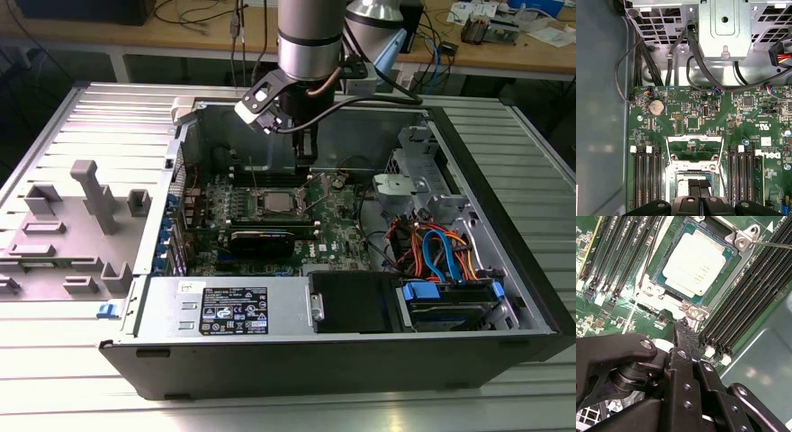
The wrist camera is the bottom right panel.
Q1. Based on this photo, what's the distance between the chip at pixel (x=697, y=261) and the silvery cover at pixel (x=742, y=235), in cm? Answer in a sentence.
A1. The distance is about 4.0 centimetres.

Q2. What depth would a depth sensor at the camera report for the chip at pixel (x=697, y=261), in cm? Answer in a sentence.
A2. It's about 19.8 centimetres away.

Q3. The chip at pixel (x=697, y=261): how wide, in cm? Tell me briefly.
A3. Around 4.3 centimetres across.

